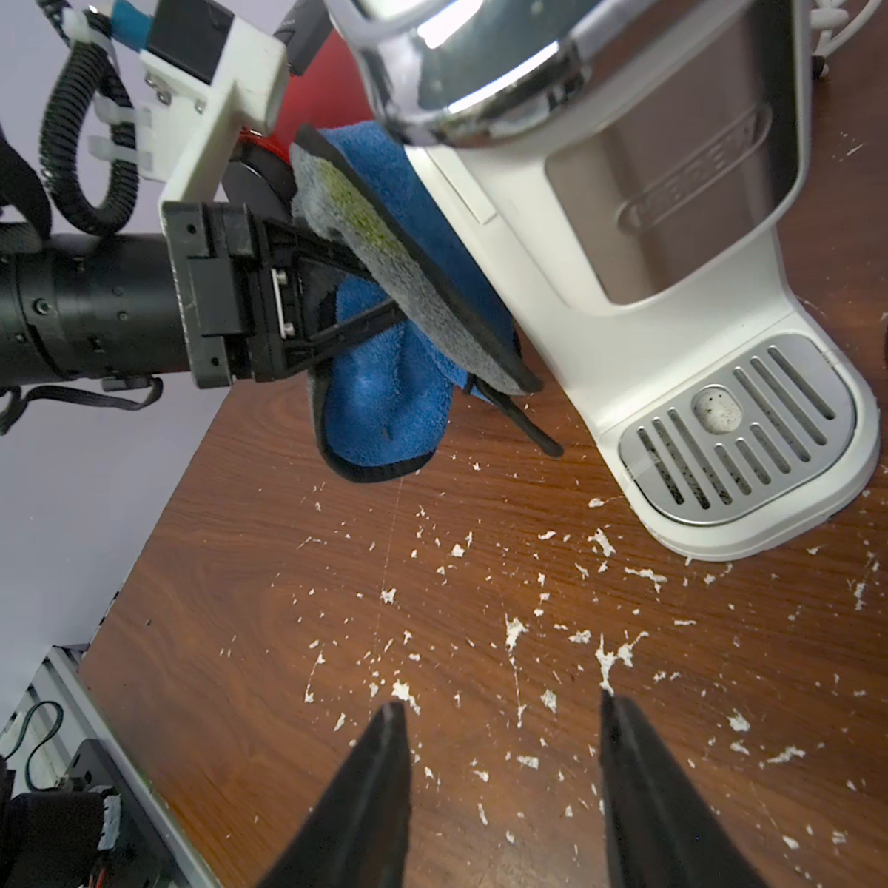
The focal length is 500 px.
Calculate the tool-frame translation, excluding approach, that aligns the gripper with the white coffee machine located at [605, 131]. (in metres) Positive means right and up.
(0.028, 0.098)
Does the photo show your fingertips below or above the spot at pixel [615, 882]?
above
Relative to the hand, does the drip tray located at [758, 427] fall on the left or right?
right
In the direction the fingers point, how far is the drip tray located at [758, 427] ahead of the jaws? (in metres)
0.152
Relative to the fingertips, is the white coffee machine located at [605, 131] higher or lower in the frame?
higher
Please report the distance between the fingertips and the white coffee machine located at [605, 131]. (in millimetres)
128
